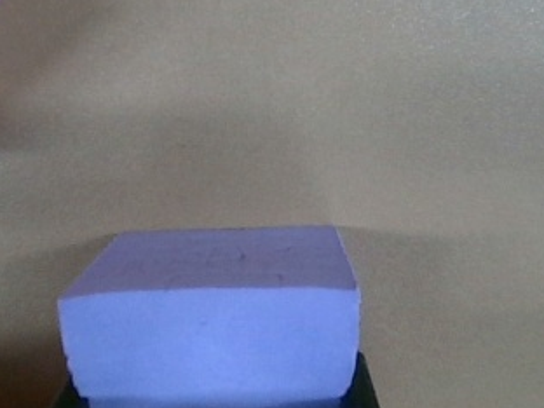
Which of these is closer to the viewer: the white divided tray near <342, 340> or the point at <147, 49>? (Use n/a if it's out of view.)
n/a
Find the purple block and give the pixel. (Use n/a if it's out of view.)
<210, 330>
